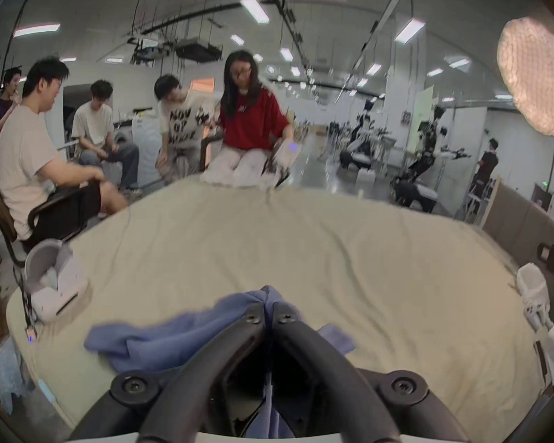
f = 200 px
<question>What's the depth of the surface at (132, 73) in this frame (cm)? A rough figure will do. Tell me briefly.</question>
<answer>The depth of the surface at (132, 73) is 412 centimetres.</answer>
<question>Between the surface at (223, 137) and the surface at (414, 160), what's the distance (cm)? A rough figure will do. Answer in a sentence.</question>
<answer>The straight-line distance between the surface at (223, 137) and the surface at (414, 160) is 263 centimetres.</answer>
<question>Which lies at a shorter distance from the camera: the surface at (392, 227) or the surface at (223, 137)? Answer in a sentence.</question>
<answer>Of the two, the surface at (392, 227) and the surface at (223, 137), the one nearest the camera is the surface at (392, 227).</answer>
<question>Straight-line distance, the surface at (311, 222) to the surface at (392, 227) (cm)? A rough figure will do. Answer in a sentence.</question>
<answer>The real-world distance between the surface at (311, 222) and the surface at (392, 227) is approximately 37 centimetres.</answer>
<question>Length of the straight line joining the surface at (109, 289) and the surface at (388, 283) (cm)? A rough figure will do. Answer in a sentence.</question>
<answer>The 3D distance between the surface at (109, 289) and the surface at (388, 283) comes to 68 centimetres.</answer>
